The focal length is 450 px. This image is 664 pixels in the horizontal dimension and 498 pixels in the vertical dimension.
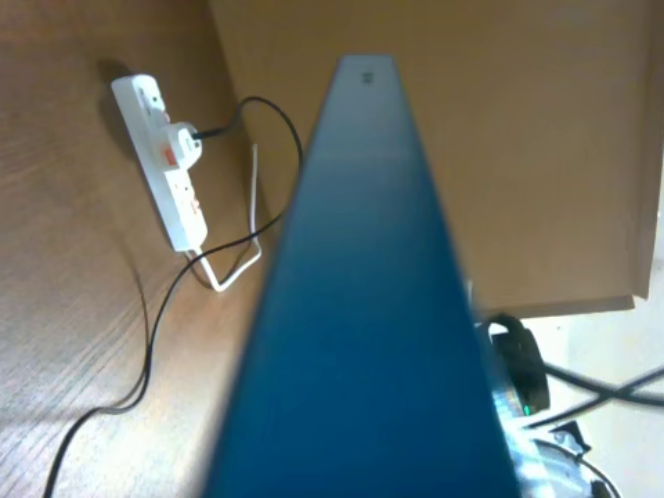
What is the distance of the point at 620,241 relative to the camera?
89.3cm

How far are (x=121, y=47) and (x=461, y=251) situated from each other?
27.86 inches

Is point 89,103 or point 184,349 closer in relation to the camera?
point 89,103

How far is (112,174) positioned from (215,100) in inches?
13.50

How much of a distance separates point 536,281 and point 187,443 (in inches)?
30.29

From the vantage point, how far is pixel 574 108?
79.6 centimetres

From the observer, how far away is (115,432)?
1.382ft

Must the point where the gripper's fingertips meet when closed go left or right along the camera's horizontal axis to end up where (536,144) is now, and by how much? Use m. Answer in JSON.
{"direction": "right", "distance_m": 0.386}

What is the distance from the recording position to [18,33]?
1.268ft

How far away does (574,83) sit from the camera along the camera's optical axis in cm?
77.8

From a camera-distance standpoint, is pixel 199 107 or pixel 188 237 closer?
pixel 188 237

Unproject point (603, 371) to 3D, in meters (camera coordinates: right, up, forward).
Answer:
(1.996, -0.901, 3.122)

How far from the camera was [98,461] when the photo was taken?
0.40 meters

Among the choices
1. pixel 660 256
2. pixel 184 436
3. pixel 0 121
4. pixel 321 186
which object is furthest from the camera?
pixel 660 256

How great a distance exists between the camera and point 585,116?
799 millimetres

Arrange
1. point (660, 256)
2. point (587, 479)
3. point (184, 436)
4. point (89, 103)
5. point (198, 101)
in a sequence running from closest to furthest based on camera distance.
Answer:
point (587, 479), point (89, 103), point (184, 436), point (198, 101), point (660, 256)

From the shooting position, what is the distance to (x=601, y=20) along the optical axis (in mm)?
730

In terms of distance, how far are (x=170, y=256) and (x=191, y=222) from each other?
0.05m

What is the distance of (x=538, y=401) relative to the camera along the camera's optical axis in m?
0.28

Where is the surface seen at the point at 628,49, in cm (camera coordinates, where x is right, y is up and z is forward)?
(52.0, 35.1, 74.0)

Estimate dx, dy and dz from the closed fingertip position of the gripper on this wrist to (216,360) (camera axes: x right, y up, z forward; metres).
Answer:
(-0.165, -0.119, 0.537)

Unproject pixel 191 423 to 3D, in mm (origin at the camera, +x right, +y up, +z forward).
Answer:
(-165, -208, 546)

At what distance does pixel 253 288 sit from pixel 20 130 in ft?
1.58

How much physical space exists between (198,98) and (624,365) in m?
3.49

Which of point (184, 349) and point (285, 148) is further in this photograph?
point (285, 148)

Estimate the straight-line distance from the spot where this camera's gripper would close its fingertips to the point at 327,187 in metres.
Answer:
0.05

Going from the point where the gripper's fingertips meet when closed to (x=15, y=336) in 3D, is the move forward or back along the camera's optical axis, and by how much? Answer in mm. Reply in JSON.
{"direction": "forward", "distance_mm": 245}
